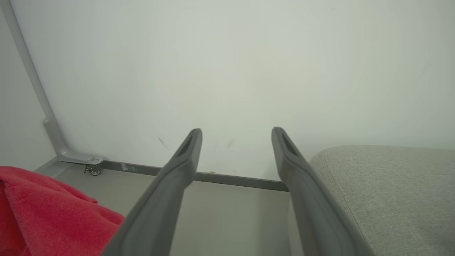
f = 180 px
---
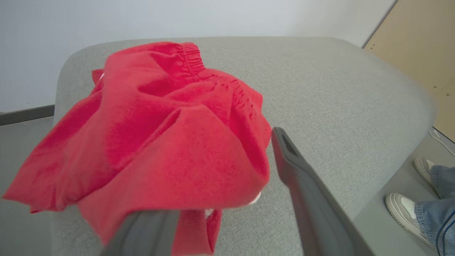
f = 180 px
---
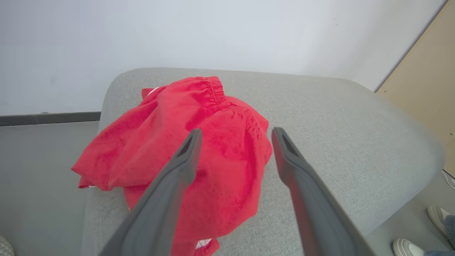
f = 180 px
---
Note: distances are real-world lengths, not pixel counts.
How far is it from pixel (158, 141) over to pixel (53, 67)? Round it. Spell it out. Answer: seventy-two centimetres
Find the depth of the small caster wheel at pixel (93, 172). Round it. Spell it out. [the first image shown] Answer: eighty centimetres
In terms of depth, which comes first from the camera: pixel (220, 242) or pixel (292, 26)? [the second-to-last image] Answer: pixel (220, 242)
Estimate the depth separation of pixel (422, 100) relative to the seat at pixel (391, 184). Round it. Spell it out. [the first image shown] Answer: twenty-one centimetres
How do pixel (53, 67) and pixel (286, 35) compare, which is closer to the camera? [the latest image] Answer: pixel (53, 67)
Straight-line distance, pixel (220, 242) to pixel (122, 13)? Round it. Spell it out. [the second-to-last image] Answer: sixty-six centimetres
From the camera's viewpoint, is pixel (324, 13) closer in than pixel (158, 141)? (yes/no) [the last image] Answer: no
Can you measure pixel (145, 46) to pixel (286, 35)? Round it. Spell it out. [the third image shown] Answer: fifty-six centimetres
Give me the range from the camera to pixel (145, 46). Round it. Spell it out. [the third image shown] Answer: sixty-two centimetres
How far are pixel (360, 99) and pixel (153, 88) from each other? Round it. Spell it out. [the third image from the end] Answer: sixty-six centimetres
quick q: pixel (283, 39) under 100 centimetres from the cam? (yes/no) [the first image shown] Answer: yes
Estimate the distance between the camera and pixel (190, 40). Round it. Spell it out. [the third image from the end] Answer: fifty-two centimetres
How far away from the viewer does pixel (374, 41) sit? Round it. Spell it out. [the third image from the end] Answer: forty-three centimetres
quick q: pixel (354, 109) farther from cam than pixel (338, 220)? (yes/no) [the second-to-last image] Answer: yes
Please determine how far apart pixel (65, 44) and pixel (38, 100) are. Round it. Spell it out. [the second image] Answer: twenty-three centimetres
